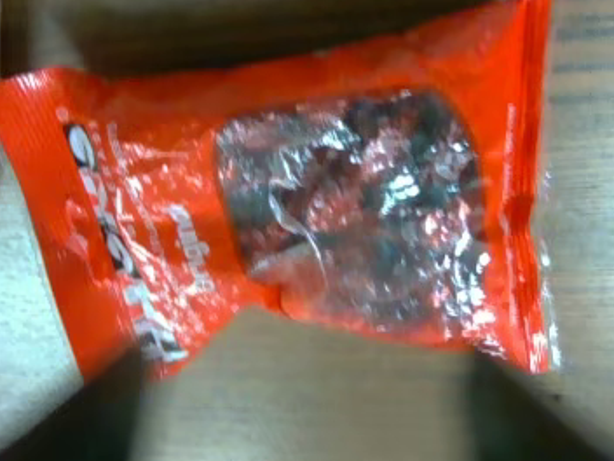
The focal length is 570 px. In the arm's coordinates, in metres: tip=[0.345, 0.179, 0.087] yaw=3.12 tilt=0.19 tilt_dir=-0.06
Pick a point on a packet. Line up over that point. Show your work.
Packet: pixel (304, 185)
Spot straight below the gripper: (342, 210)
Error right in the image: about -0.010 m
Error up in the image: about 0.006 m
Image right, in the arm's axes = (cos(yaw), sin(yaw)) = (cos(3.12), sin(3.12)) = (-1.000, 0.022)
Image up, in the arm's axes = (-sin(yaw), cos(yaw)) = (-0.022, -1.000)
Move = error right * image right + error up * image up = -0.010 * (-1.000, 0.022) + 0.006 * (-0.022, -1.000) = (0.010, -0.006) m
Goal = tip + move = (0.345, 0.179) + (0.010, -0.006) = (0.355, 0.173) m
Length of the move = sqrt(0.010^2 + (-0.006)^2) = 0.012 m
Lined up before moving (within 0.02 m)? 0.012 < 0.02, so yes
